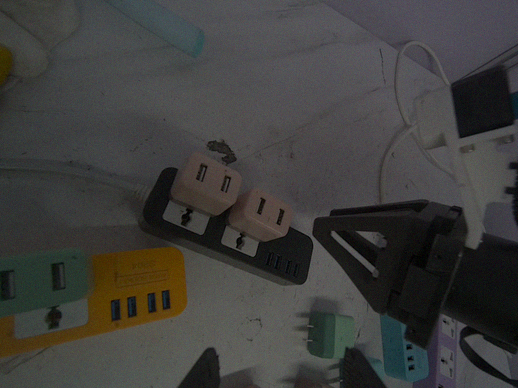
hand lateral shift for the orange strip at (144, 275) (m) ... 0.10 to the left
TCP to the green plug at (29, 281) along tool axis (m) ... 0.04
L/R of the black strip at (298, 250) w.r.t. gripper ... right
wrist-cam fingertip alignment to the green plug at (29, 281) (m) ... 0.12 to the left, 0.01 up
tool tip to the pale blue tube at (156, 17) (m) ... 0.29
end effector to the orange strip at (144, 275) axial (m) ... 0.09
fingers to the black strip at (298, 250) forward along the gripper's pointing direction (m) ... 0.16
